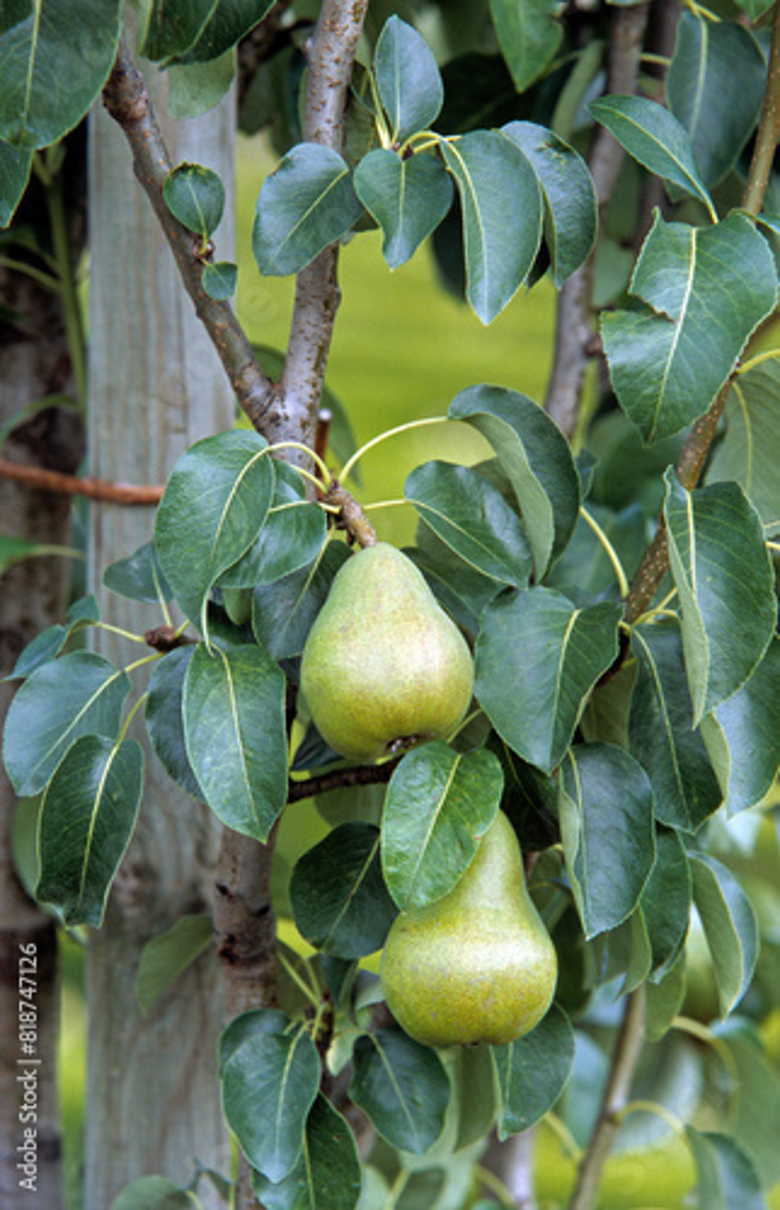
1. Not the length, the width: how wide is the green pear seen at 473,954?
7 cm
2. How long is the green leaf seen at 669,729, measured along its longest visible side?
9 cm
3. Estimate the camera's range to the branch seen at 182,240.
79 cm
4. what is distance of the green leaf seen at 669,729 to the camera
79 cm
